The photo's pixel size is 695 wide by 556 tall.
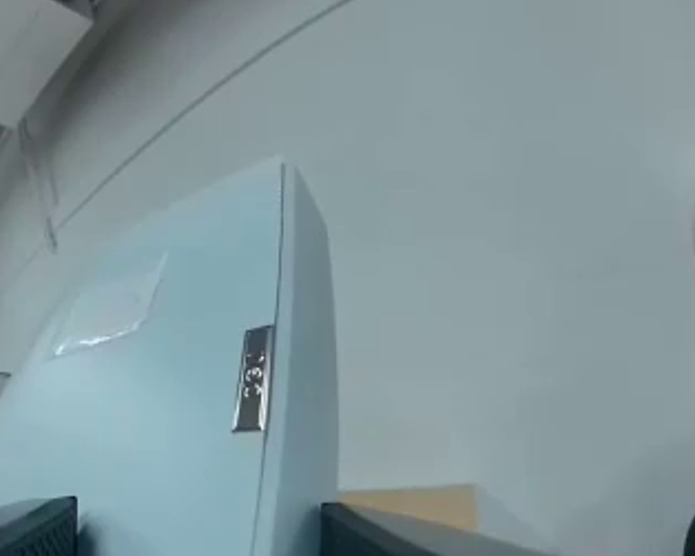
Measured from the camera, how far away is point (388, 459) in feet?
2.728

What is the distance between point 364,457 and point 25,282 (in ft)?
7.015

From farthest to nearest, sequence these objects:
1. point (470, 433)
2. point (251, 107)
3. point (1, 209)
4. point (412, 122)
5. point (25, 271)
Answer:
1. point (1, 209)
2. point (25, 271)
3. point (251, 107)
4. point (412, 122)
5. point (470, 433)

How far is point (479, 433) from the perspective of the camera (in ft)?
2.597

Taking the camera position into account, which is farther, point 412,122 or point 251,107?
point 251,107

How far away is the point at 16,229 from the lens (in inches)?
59.63

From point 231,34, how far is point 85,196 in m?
1.004

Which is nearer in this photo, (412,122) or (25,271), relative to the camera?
(412,122)

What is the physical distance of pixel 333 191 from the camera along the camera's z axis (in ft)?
3.155

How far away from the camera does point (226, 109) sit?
3.582ft

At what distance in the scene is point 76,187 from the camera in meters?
1.334

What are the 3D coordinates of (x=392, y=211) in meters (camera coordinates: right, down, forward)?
(0.117, -0.166, 0.912)

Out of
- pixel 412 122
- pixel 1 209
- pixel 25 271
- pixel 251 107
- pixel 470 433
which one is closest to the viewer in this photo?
pixel 470 433

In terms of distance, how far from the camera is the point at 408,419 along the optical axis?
0.836 m

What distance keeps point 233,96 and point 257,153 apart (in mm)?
265

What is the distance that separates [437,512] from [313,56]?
1.257 meters

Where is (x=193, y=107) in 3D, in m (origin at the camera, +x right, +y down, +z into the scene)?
(-0.516, -0.667, 1.142)

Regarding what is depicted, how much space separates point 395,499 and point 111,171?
163.7cm

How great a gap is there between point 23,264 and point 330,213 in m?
1.985

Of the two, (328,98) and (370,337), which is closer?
(370,337)

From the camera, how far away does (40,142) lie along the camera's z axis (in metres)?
1.516

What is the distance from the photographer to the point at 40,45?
1015mm

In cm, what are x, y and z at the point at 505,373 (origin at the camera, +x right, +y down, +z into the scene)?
(37.5, 20.2, 79.9)
